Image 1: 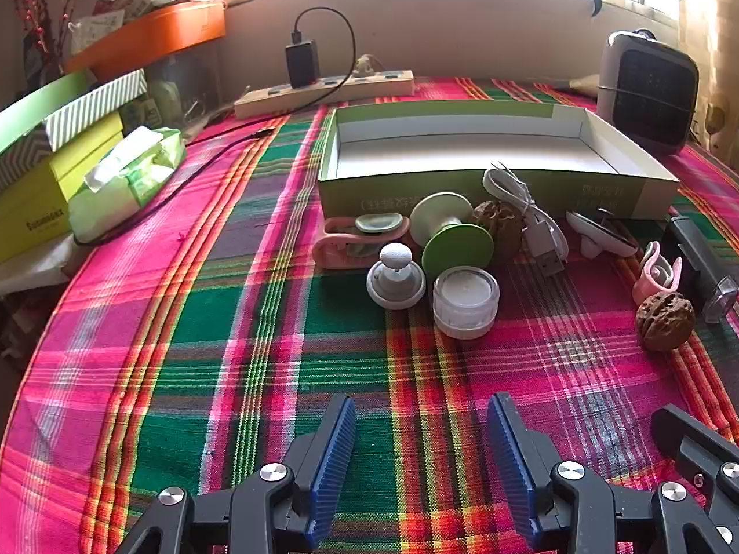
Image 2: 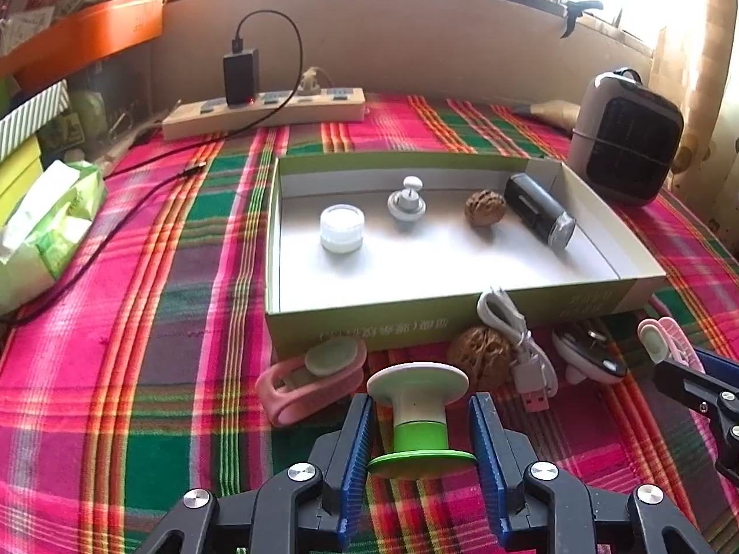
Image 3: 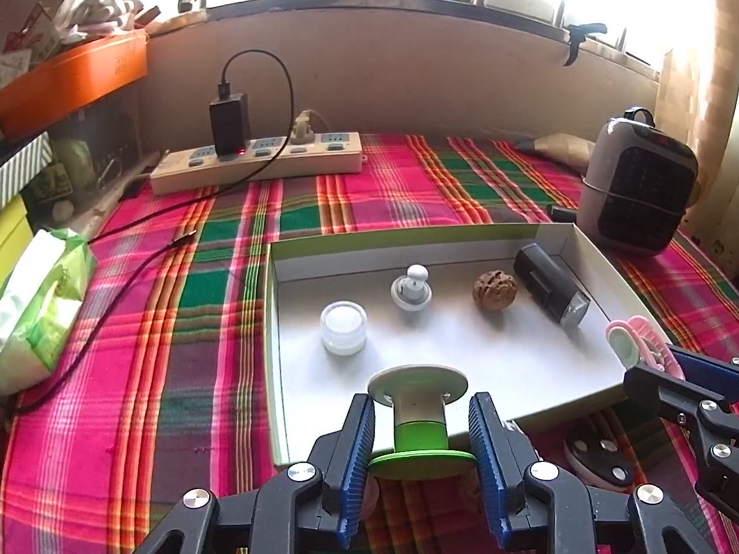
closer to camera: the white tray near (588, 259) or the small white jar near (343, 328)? small white jar
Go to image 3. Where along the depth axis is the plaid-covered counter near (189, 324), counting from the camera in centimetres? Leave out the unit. 20.1
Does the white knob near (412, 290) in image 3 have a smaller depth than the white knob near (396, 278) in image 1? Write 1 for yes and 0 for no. 0
